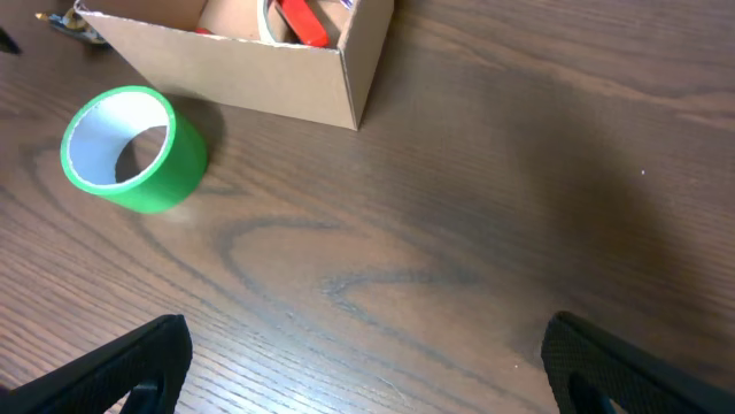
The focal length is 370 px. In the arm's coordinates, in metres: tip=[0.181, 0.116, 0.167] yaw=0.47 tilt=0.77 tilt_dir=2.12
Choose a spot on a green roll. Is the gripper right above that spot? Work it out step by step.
Green roll: pixel (131, 109)
Going straight down, the gripper lands at: (384, 338)
Gap right in the image ≈ -0.203 m
Gap up in the image ≈ 0.174 m
Image right, in the arm's axes = (cos(yaw), sin(yaw)) = (cos(0.47), sin(0.47)) = (0.892, 0.453)
Image up, in the arm's axes = (-sin(yaw), cos(yaw)) = (-0.453, 0.892)
Move = gap right · image right + gap up · image up = -0.203 · (0.892, 0.453) + 0.174 · (-0.453, 0.892) = (-0.260, 0.063) m
New position = tip + move = (0.181, 0.116) + (-0.260, 0.063) = (-0.079, 0.179) m
Distance to move = √((-0.260)² + 0.063²) = 0.268 m
Lined up (within 0.02 m)? 0.268 ≥ 0.02, so no
